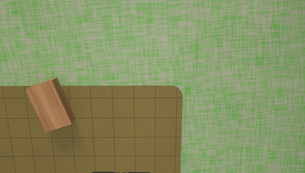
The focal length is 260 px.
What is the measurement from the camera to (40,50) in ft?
0.742

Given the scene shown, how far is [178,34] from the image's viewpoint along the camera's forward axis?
224 mm

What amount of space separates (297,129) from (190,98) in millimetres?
108

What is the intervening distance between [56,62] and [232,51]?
155 millimetres

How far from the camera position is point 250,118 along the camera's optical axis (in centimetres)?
24.5

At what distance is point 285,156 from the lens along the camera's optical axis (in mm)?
256

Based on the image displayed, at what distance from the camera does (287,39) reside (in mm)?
226

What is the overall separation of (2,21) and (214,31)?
0.181 m

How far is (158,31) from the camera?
0.732 feet

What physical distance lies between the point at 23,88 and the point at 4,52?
1.37 inches

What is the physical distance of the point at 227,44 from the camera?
227 mm

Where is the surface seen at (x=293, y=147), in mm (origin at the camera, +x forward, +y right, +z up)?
(253, 137, -60)

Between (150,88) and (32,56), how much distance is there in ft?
0.352

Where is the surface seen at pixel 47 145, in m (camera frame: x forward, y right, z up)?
(0.248, -0.101, -0.056)

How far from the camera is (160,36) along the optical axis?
22.4cm

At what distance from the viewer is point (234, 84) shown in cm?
23.6

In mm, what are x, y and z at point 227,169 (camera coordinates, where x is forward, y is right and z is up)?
(259, 75, -82)

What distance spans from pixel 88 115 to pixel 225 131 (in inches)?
5.16
